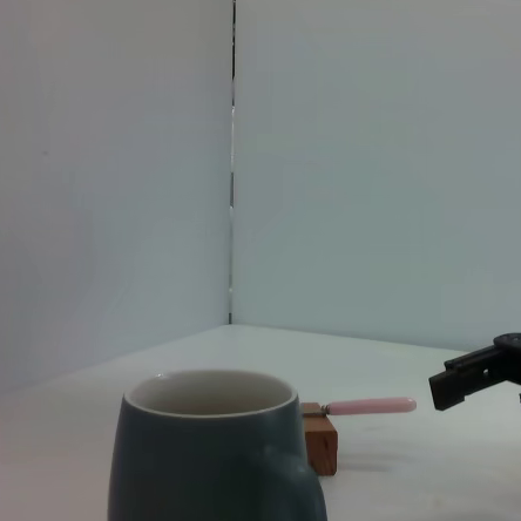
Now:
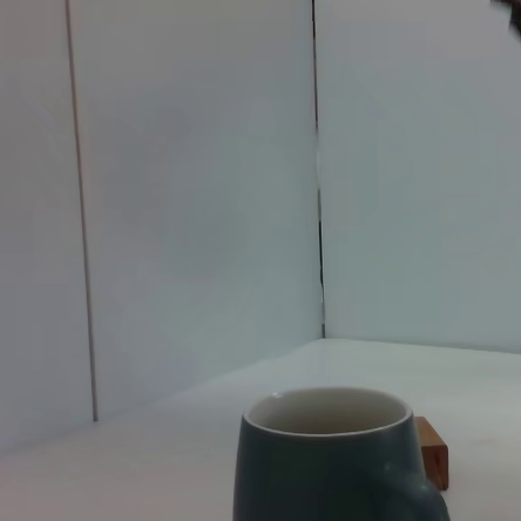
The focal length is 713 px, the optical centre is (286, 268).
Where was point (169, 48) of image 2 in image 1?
[78, 15]
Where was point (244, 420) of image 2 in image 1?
[124, 400]
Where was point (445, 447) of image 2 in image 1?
[334, 433]
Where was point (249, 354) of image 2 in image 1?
[150, 337]
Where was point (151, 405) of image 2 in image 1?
[42, 385]
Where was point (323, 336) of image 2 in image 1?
[229, 322]
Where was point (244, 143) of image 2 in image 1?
[155, 121]
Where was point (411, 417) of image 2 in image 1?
[295, 401]
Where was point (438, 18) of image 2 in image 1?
[356, 10]
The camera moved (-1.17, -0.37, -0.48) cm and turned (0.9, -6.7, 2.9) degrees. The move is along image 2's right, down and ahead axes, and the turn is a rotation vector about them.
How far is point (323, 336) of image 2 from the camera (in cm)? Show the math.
Match in image 1: (229, 322)
Lens distortion: small
Corrected for the turn = (229, 322) rotated by (-0.9, 6.7, -2.9) degrees = (316, 334)
Parallax in x = 316 - 323 = -7 px, too small to triangulate
Depth ~ 103.6 cm
